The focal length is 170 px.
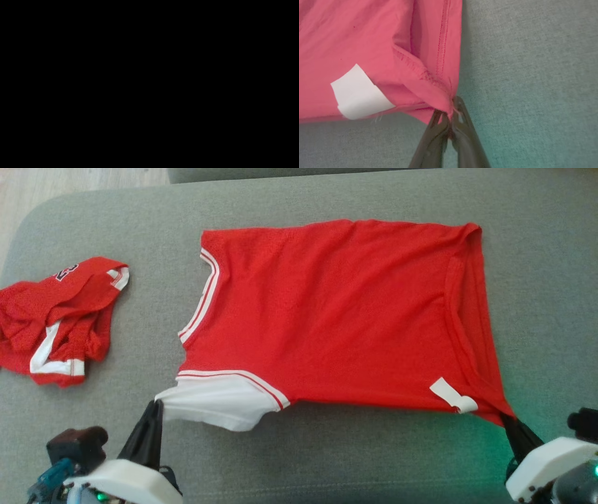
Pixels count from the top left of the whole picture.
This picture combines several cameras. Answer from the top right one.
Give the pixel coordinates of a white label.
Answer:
[357,93]

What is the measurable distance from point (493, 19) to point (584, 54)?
80 millimetres

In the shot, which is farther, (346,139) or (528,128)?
(346,139)

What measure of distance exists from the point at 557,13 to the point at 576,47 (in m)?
0.034

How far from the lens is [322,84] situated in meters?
0.179

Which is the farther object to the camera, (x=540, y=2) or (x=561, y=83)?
(x=540, y=2)

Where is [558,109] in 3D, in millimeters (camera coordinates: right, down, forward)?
(83, 19, 126)

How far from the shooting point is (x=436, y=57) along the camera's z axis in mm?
153

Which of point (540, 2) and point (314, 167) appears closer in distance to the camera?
point (540, 2)

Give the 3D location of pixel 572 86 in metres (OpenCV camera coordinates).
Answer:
(0.094, 0.002, 0.127)

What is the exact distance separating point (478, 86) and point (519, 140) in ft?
0.174

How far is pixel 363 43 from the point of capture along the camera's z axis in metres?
0.190

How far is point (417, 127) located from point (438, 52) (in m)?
0.070

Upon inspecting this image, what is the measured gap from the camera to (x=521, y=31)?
14.9 cm

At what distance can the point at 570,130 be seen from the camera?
4.75 inches

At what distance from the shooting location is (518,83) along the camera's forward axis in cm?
13.8

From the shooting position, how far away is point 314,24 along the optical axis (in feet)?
0.760

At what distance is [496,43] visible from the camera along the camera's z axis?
0.153m
